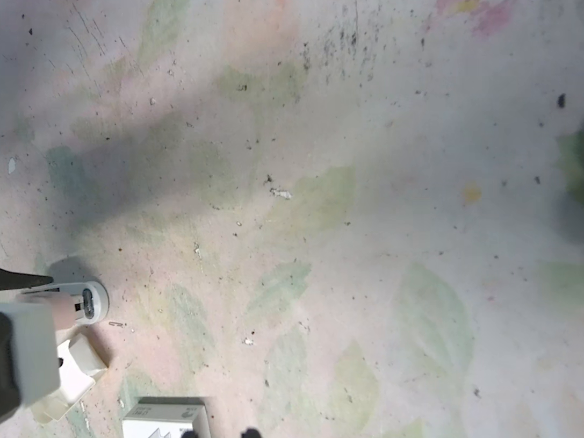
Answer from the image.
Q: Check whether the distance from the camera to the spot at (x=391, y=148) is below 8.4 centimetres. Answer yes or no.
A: no
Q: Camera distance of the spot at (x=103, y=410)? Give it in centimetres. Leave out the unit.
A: 23.2
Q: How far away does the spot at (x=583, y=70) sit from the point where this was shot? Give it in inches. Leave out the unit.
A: 6.4
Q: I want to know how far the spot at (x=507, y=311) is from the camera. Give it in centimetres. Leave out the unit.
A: 16.9
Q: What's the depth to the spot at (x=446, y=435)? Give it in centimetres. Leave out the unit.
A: 17.4
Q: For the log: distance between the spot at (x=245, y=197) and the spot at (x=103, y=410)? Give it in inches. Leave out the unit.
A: 7.1
